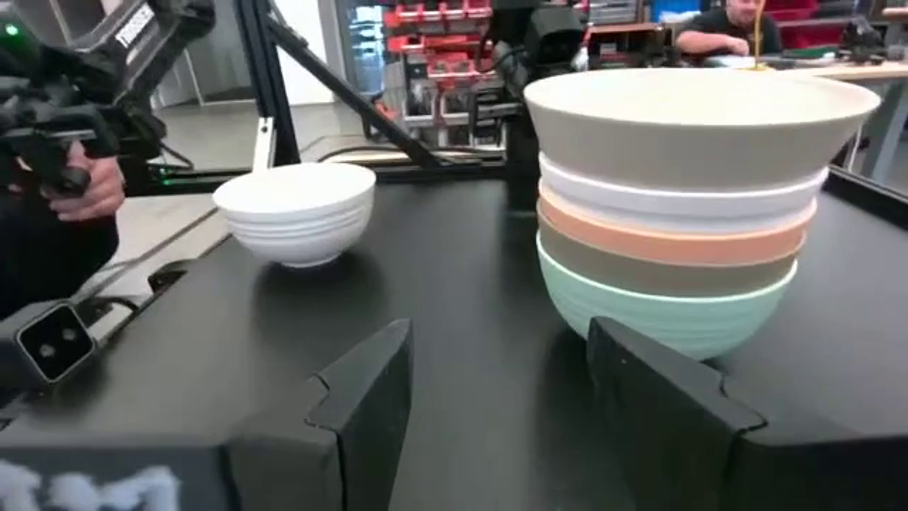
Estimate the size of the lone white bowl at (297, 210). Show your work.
Real span ≈ 12.5 cm
Edge pixels: (224, 215), (371, 215)
Apparent span = 371 - 224 = 147 px
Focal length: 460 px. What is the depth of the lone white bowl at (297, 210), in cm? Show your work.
Depth = focal length · real span / apparent span = 460 · 12.5 / 147 = 39.1 cm
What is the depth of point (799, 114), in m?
0.247
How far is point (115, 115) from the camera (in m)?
0.621
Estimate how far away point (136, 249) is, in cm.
234.8
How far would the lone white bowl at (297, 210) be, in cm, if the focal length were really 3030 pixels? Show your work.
Depth = focal length · real span / apparent span = 3030 · 12.5 / 147 = 257.7 cm
